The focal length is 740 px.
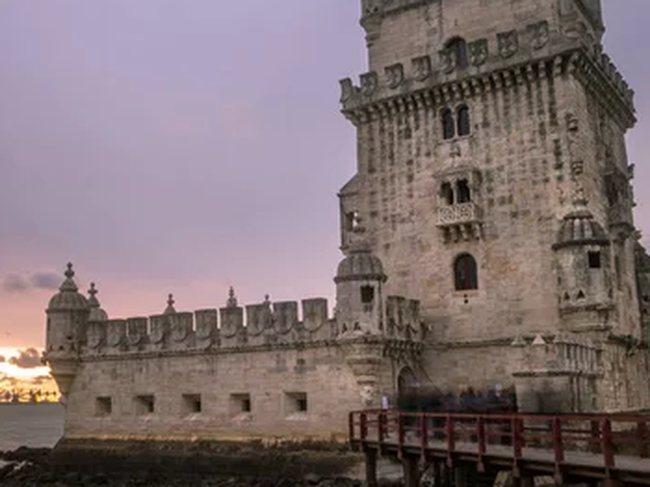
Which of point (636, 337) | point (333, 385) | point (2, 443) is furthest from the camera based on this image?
point (2, 443)

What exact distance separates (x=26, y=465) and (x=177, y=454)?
900 cm

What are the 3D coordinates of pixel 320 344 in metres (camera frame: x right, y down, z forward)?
(-0.19, 3.60, 26.52)

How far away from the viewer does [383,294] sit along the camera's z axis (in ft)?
85.3

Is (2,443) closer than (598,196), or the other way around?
(598,196)

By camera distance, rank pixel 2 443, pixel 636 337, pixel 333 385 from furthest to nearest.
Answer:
pixel 2 443 > pixel 636 337 > pixel 333 385

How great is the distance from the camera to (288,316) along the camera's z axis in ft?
89.9

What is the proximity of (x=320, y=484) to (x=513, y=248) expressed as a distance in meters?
10.8

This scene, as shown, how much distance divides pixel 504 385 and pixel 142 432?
14.5 m

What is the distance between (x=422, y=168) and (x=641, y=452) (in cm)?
1692

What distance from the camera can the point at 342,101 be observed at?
102 feet

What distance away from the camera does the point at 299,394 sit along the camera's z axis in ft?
88.6

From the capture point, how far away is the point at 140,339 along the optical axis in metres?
30.9

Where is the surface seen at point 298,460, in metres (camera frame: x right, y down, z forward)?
(-0.96, 7.55, 25.98)

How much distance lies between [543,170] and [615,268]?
4796 millimetres

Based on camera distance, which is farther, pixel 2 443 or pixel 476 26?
pixel 2 443

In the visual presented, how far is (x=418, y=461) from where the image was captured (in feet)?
64.8

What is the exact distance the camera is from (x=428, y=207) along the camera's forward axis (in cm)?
2943

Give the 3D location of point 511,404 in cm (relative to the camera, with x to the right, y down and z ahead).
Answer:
(572, 497, 2363)

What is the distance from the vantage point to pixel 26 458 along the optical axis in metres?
40.6

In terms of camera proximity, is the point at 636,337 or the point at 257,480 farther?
the point at 636,337

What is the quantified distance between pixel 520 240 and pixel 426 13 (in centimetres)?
1052

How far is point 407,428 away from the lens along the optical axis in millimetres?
20228
